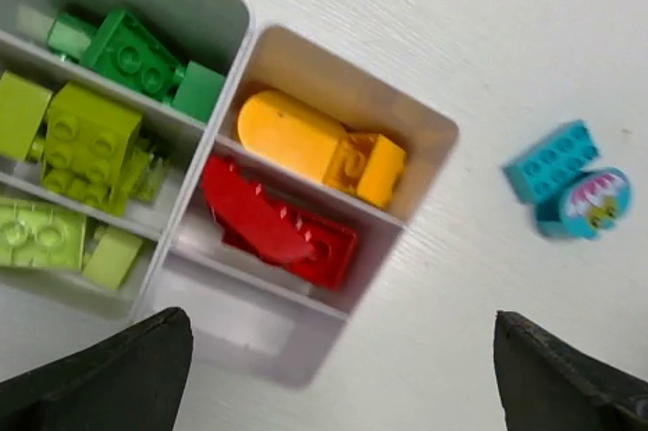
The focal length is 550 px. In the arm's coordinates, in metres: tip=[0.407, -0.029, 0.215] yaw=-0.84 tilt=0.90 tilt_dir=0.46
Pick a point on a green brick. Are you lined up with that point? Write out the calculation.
Green brick: at (18, 234)
Spot straight below the gripper: (264, 286)
Offset right in the image ~ -0.118 m
Offset up in the image ~ 0.026 m
Image right, in the arm's axes = (cos(yaw), sin(yaw)) = (cos(-0.84), sin(-0.84)) = (0.667, -0.745)
Image up, in the arm's axes = (-sin(yaw), cos(yaw)) = (0.745, 0.667)
Move = offset right * image right + offset up * image up = -0.118 * (0.667, -0.745) + 0.026 * (0.745, 0.667) = (-0.059, 0.105) m
Goal = tip + move = (0.407, -0.029) + (-0.059, 0.105) = (0.348, 0.076) m
Distance to move = sqrt((-0.059)**2 + 0.105**2) = 0.120 m
Lined up (within 0.02 m)? 0.120 >= 0.02, so no
